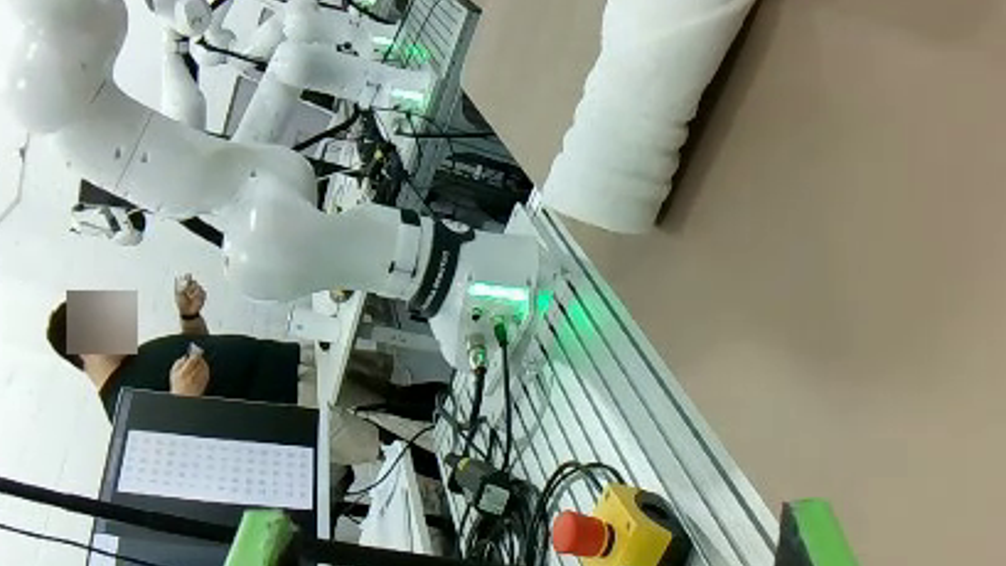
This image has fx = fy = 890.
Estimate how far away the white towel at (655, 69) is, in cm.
56.7
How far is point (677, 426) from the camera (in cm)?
78.3
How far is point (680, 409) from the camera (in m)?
0.783
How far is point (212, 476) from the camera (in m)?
1.352
